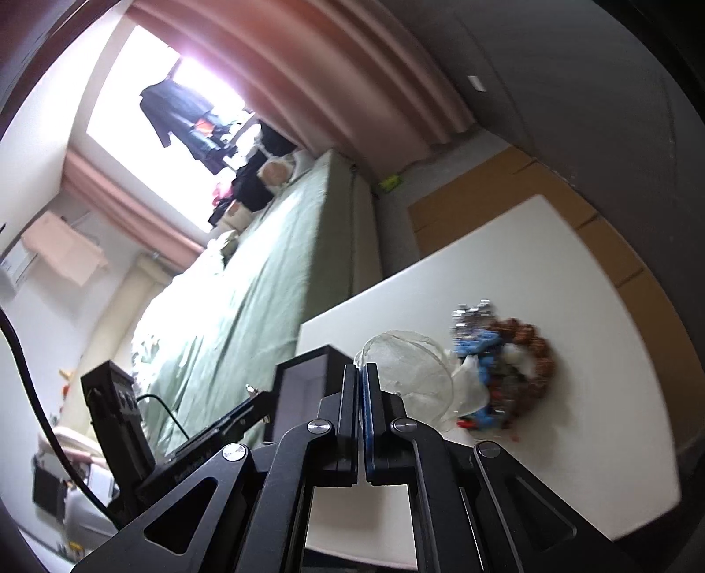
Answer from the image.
**Question:** From the camera, how far is the point at (x=189, y=468)? Use centimetres. Roughly is fine. Leave out the unit.
**Answer:** 12

**Question:** quick check: the point at (x=371, y=202) or the point at (x=497, y=480) closer to cam?
**Answer:** point at (x=497, y=480)

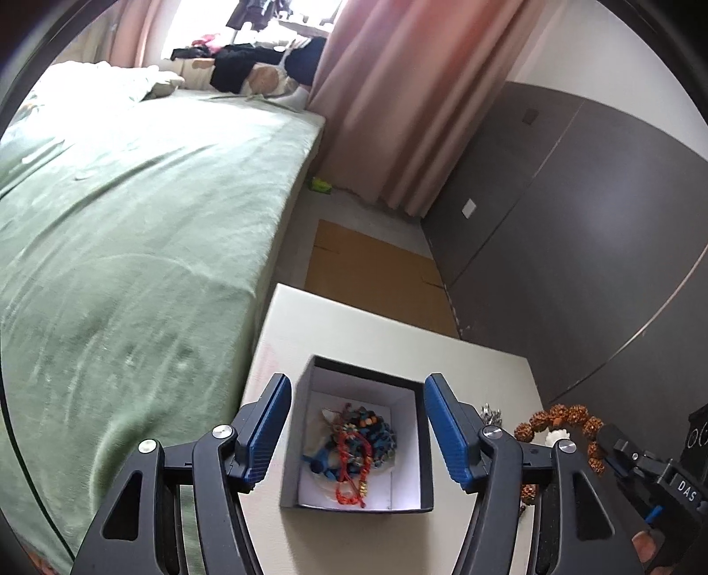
**Question:** From the camera, how far is the point at (x=311, y=136)? Use centimetres. Roughly is fine. Leave out the unit.
**Answer:** 83

**Question:** quick check: the point at (x=534, y=355) or the point at (x=494, y=201) closer to cam?
**Answer:** point at (x=534, y=355)

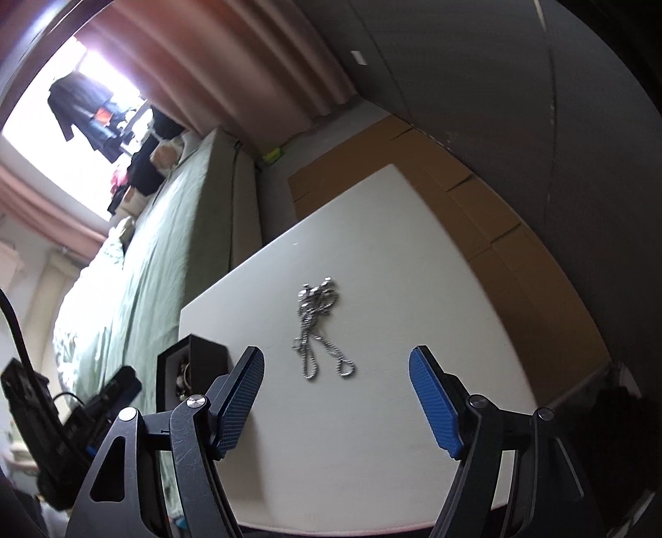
**Question:** From the camera, how far is the point at (x=341, y=136)? Use centimetres. Roughly is fine. Leave out the unit.
**Answer:** 120

**Question:** quick check: the point at (x=374, y=447) or the point at (x=370, y=154) closer to cam?
**Answer:** point at (x=374, y=447)

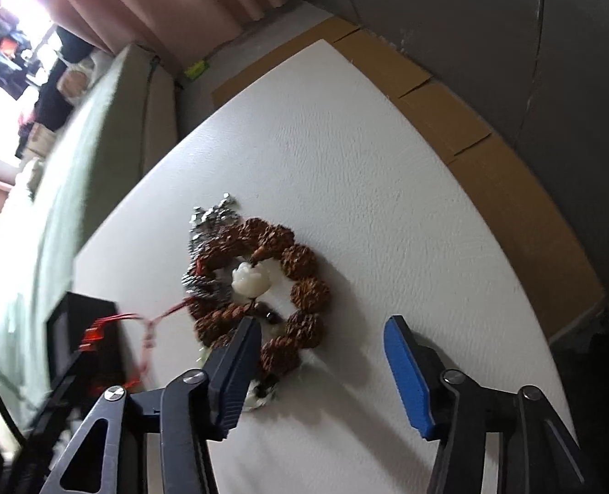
**Question:** From the camera, how far is the point at (x=344, y=253)? Use centimetres. Roughly is fine. Leave out the unit.
**Answer:** 14

**Question:** quick check: the point at (x=383, y=21) or the point at (x=410, y=281) closer to cam?
**Answer:** point at (x=410, y=281)

